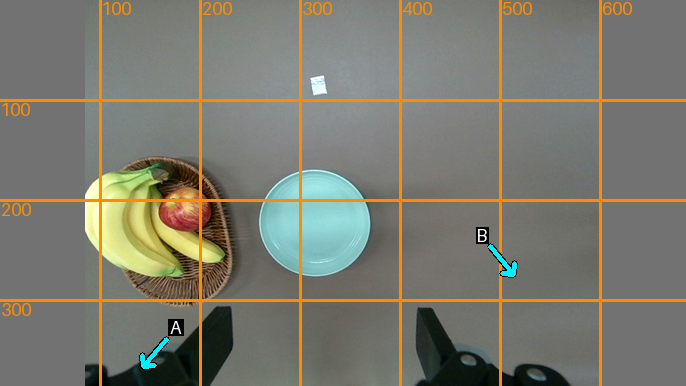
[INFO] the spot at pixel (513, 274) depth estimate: 60.4 centimeters.
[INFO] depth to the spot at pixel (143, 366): 10.0 centimeters.
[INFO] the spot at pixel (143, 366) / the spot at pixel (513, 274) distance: 64.6 centimeters.
